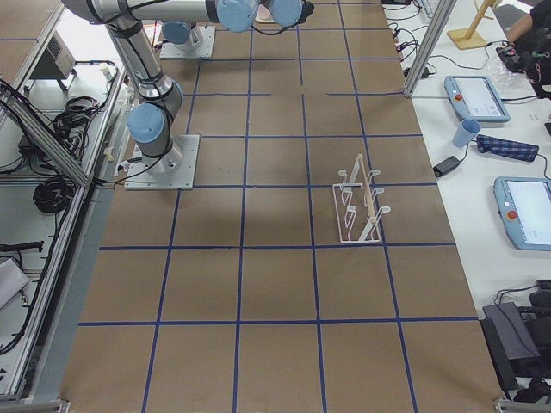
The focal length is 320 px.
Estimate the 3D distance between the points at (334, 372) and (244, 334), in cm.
27.3
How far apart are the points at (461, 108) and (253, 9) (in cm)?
118.8
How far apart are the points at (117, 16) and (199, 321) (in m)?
0.817
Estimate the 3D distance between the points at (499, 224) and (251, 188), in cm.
93.0
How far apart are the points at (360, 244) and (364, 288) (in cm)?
14.5
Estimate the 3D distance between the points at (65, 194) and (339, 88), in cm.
166.3
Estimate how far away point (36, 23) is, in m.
1.642
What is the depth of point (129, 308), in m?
0.965
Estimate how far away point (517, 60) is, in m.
1.592
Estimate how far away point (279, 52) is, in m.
1.565
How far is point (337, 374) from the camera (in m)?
0.874
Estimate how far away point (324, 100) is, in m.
1.400
